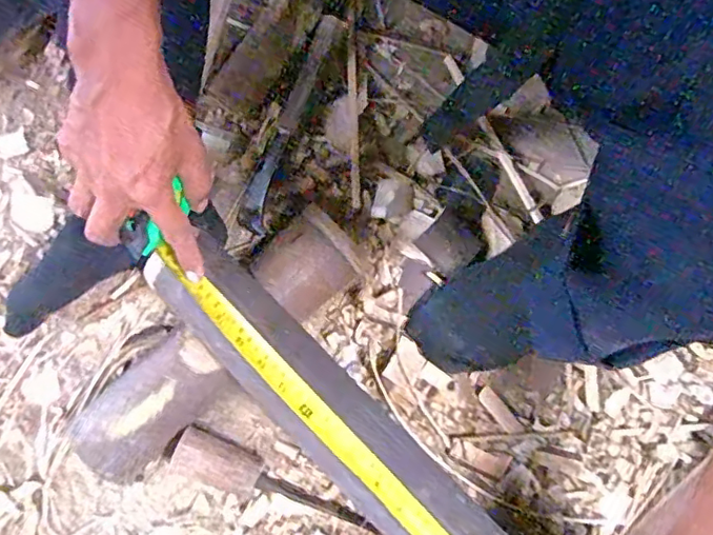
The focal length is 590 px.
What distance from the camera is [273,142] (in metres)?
0.622

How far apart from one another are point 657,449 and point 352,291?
313mm

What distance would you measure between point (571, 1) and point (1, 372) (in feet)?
2.081

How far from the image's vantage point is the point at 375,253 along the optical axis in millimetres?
596

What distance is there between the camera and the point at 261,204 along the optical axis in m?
0.611

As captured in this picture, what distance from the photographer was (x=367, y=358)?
0.568 metres

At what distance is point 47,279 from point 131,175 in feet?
0.724

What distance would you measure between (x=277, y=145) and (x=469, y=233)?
221mm

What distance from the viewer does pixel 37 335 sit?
59.1 centimetres

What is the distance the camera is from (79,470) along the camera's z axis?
558 mm

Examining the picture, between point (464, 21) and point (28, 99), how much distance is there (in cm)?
48.5

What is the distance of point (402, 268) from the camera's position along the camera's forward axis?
58.6cm

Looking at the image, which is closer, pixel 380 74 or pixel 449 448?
pixel 449 448

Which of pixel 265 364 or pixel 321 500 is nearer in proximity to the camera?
pixel 265 364

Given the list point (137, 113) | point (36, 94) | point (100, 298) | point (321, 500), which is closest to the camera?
point (137, 113)

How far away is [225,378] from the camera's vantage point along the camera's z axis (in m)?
0.546

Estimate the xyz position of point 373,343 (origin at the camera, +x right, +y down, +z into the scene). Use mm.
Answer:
(17, 74, 569)

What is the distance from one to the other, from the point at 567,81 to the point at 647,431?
329 mm

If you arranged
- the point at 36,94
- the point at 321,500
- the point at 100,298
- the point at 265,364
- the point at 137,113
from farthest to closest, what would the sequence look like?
the point at 36,94
the point at 100,298
the point at 321,500
the point at 265,364
the point at 137,113

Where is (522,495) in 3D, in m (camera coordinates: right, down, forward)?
(0.148, 0.203, 0.522)

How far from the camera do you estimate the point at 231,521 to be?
1.763 ft

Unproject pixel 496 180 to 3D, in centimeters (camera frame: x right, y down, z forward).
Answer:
(14.4, -8.9, 60.1)

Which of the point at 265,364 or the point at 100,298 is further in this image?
the point at 100,298
